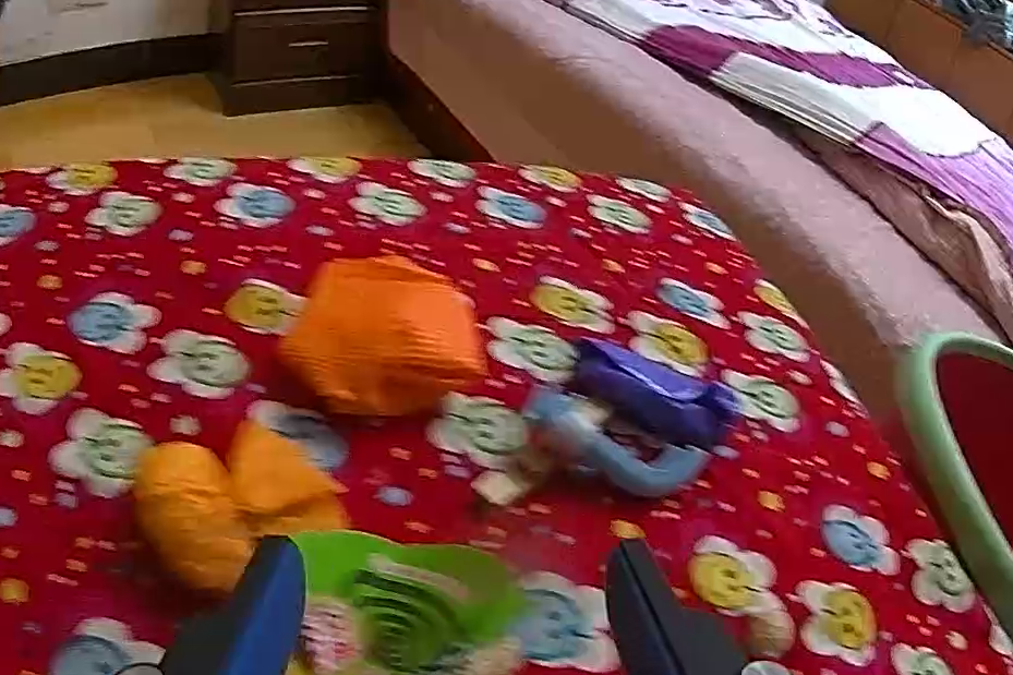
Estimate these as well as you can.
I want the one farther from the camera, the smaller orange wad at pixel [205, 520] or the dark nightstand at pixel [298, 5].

dark nightstand

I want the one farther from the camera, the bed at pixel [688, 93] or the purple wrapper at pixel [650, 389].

bed

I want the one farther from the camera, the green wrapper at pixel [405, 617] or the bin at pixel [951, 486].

bin

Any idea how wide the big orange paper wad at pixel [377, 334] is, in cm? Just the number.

8.0

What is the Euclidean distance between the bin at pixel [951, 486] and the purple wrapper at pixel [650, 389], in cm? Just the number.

16.7

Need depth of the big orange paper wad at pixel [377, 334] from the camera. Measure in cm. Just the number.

24.5

